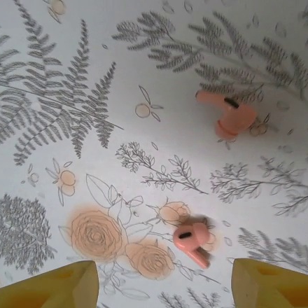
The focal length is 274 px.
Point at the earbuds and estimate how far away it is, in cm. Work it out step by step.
Location: (191, 240)
Edge pixels: (186, 254), (207, 228)
Size in the image = √((207 - 186)² + (254 - 228)²) = 33 px
Actual size ≈ 2.1 cm
Distance = focal length · actual size / size in the image = 274 · 2.1 / 33 = 17.4 cm
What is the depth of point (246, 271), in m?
0.08
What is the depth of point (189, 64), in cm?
14.6
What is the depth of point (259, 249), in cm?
16.6
